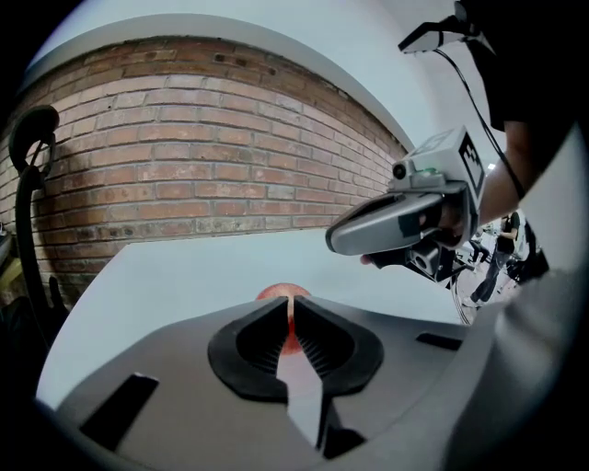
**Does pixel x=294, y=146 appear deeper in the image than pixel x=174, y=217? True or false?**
True.

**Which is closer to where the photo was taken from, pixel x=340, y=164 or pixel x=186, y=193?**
Pixel x=186, y=193 sits closer.

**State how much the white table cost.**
The photo can't tell its price.

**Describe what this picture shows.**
A wide-angle view over a gripper with black jaws shows a white surface with a round reddish object on it, a second handheld device at the right and masonry behind.

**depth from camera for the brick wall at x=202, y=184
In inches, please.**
It's 14.2 inches away.

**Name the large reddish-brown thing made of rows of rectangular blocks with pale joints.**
A brick wall

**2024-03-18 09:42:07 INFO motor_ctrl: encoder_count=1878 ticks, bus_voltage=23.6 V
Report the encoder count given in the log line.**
The encoder count is 1878 ticks.

